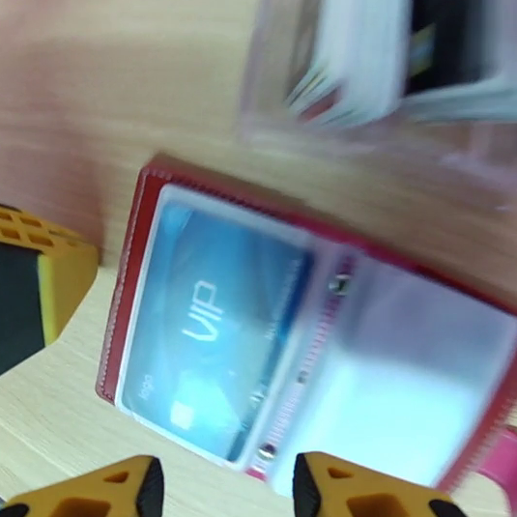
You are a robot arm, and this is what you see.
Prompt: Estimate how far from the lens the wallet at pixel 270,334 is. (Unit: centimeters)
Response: 13.1 centimeters

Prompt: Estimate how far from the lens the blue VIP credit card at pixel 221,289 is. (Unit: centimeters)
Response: 13.4 centimeters

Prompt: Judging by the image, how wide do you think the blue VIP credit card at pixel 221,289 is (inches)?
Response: 2.1 inches

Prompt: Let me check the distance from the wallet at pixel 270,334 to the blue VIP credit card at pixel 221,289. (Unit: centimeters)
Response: 2.2 centimeters

